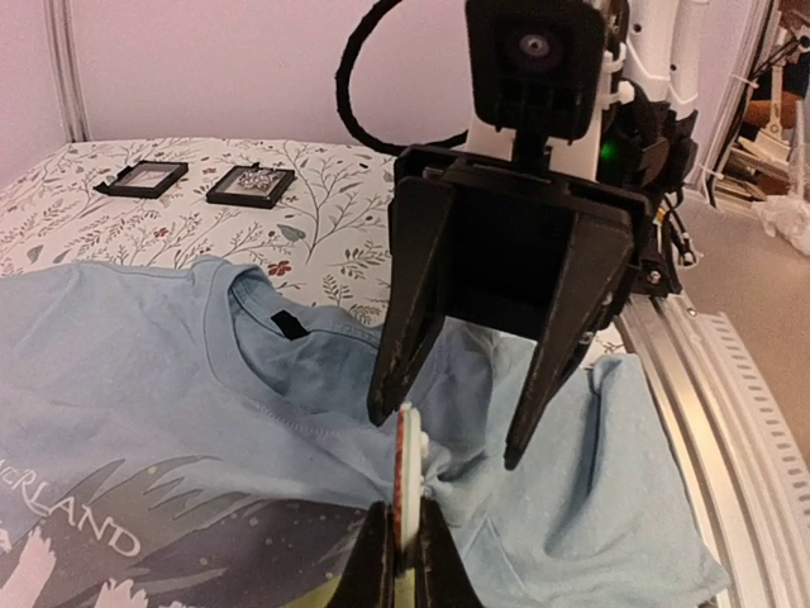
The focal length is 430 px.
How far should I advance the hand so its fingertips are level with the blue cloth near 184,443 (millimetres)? 80 millimetres
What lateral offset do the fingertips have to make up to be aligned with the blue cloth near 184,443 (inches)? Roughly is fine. left by 4 inches
